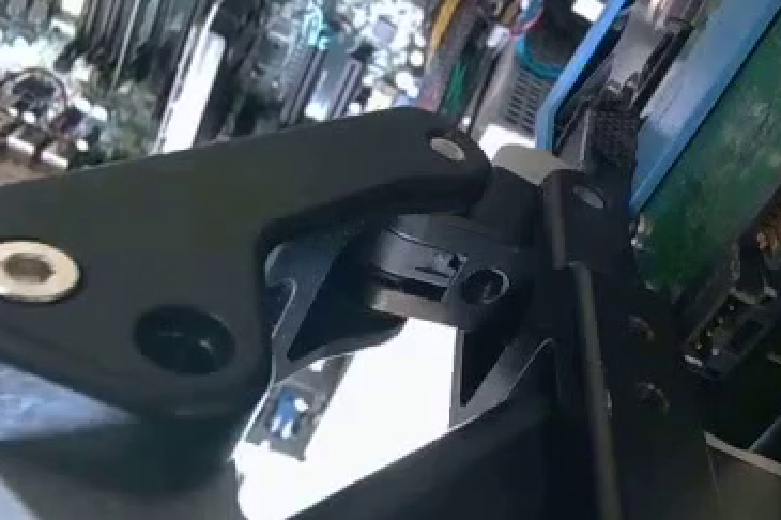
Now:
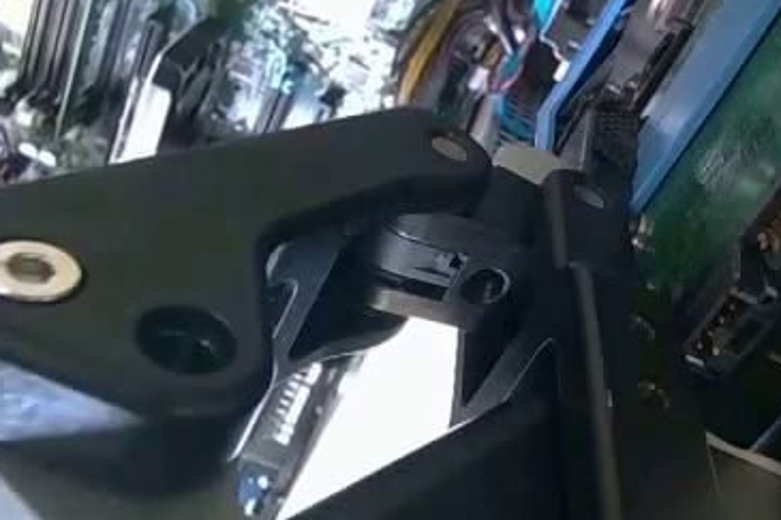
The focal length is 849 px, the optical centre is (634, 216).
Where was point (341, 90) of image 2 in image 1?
[371, 48]
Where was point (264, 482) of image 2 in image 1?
[301, 405]
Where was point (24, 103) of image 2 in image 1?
[82, 60]
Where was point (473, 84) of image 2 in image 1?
[491, 42]
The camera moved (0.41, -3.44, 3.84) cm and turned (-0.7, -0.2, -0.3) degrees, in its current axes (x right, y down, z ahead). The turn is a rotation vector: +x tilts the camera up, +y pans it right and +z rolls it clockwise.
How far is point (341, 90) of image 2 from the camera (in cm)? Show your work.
Same point in image 1: (371, 48)
Lens distortion: small
With the camera's turn undone = (371, 48) rotated by (0.7, 0.2, 0.3) degrees = (375, 36)
Shift in y = 36 − 90 = -54 px
Pixels from centre = 36 − 216 = -180 px
Depth = (focal length × move down − pixels from centre × move ahead) / shift = (849 × (-3.44) − (-180) × 3.84) / (-54) = (-2920.56 − (-691.2)) / (-54) = -2229.36 / (-54) = 41.3 cm
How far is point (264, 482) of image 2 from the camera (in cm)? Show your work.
Same point in image 1: (301, 405)
Lens distortion: small
With the camera's turn undone = (301, 405) rotated by (0.7, 0.2, 0.3) degrees = (304, 392)
Shift in y = 392 − 482 = -90 px
Pixels from centre = 392 − 216 = 176 px
Depth = (focal length × move down − pixels from centre × move ahead) / shift = (849 × (-3.44) − 176 × 3.84) / (-90) = (-2920.56 − 675.84) / (-90) = -3596.4 / (-90) = 40.0 cm
